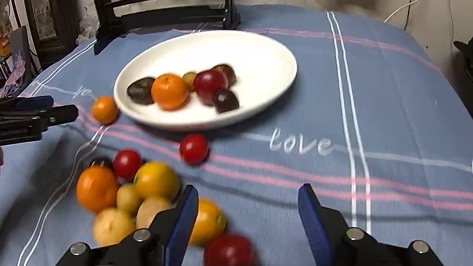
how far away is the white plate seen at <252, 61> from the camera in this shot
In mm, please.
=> 353
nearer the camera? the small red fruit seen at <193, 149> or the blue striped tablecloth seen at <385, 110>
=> small red fruit
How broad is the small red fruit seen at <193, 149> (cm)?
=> 3.0
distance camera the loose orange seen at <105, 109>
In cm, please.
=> 26.1
